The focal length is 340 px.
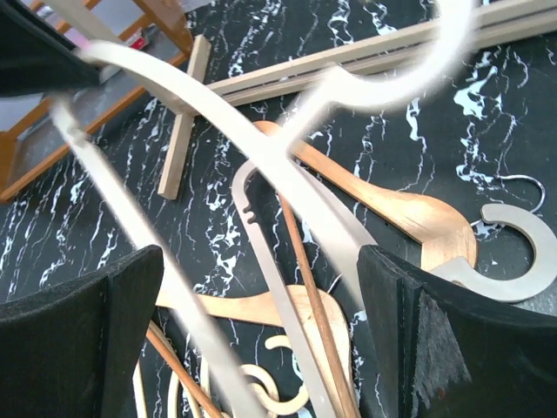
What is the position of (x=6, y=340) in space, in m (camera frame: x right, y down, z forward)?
(-0.049, 0.023, 0.060)

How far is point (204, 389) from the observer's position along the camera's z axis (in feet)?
1.123

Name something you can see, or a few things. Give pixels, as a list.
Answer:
- lifted hanger (287,178)

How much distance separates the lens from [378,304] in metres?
0.124

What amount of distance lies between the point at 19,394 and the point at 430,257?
28.5 centimetres

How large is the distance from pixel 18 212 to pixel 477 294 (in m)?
0.801

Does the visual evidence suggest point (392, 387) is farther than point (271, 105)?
No

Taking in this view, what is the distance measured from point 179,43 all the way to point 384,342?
54.3cm

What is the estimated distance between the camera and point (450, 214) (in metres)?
0.293

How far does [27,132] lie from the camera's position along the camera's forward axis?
747 mm

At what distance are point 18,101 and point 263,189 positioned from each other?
0.640 m

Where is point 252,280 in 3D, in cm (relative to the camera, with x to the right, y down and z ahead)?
(-2.9, 7.5, 37.6)

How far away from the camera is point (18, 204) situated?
67.1cm

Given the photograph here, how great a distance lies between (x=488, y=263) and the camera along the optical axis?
0.920 ft

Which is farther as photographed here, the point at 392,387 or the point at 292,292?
the point at 292,292

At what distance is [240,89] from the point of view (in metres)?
0.437

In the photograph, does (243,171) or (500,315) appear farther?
(243,171)

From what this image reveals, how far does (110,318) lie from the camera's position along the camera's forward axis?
9.8cm
